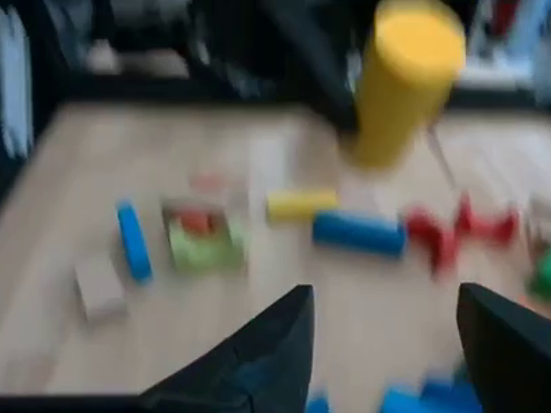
Poking the yellow cylinder at 414,52 so it drifts toward the yellow block at 291,205: right or left side, as the camera sees it?

Right.

Measuring how far the yellow block at 291,205 is from the yellow cylinder at 414,52, with the tape's end hooked on the yellow cylinder at 414,52, which way does the tape run across the photo: left or right?

Left.

